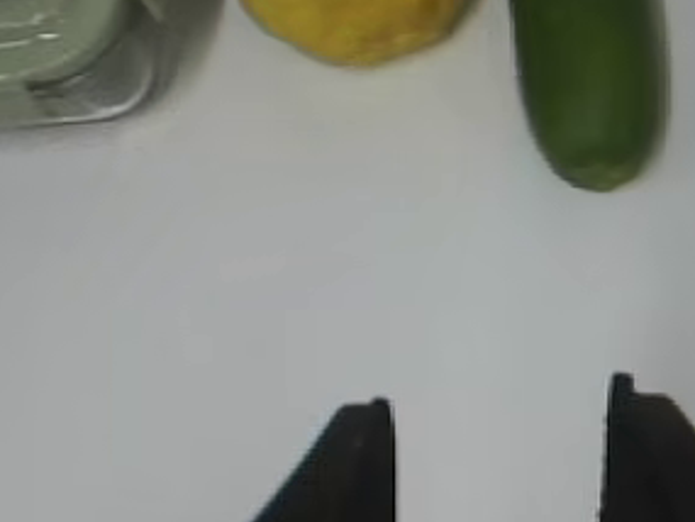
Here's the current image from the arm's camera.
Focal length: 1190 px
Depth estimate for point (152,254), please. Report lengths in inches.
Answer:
15.5 inches
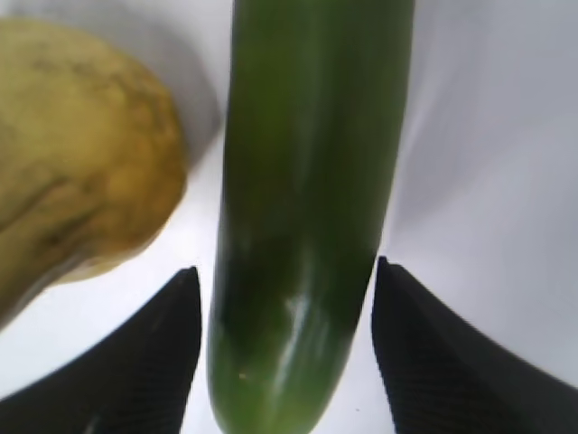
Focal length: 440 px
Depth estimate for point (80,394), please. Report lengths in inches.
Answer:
2.6 inches
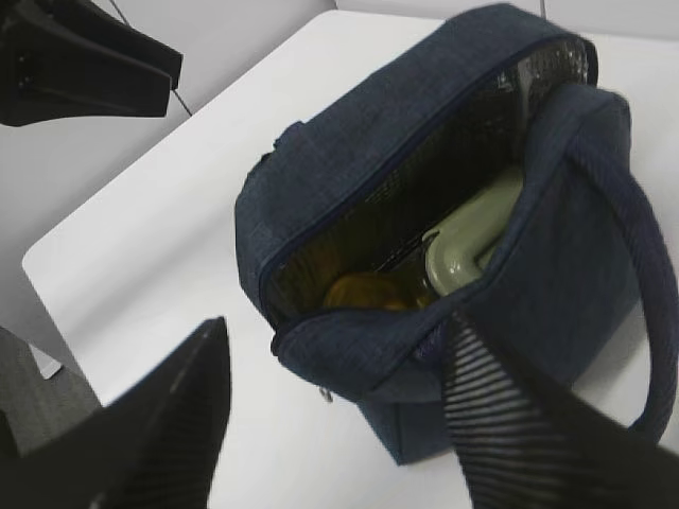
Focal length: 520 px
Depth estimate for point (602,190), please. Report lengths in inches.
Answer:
8.6 inches
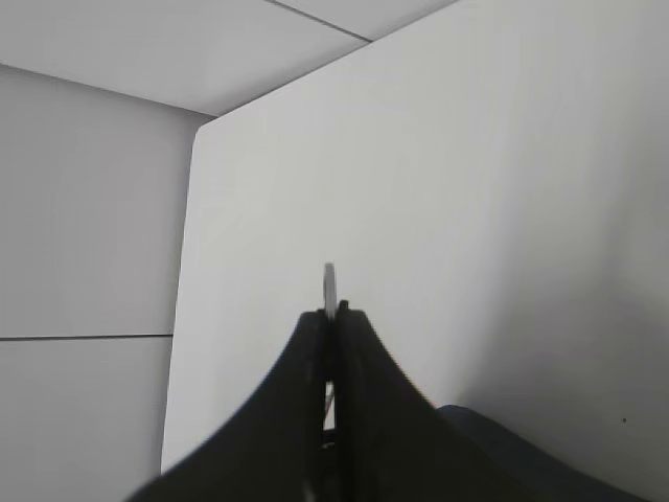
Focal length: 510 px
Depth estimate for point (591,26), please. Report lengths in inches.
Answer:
9.2 inches
